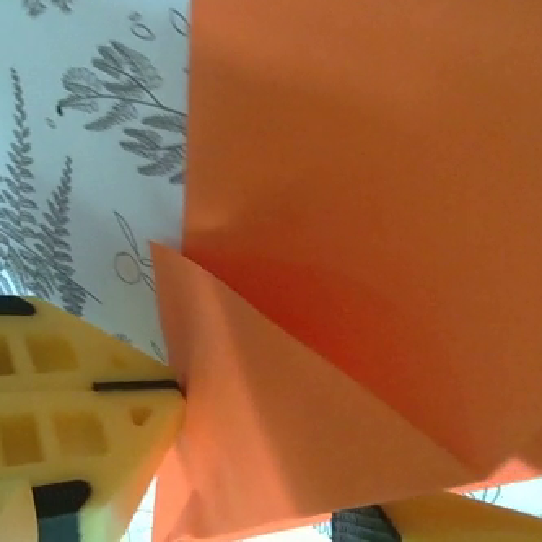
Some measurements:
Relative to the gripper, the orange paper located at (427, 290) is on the right.
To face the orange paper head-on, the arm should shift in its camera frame up.
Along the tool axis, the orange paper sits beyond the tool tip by 0.02 metres.
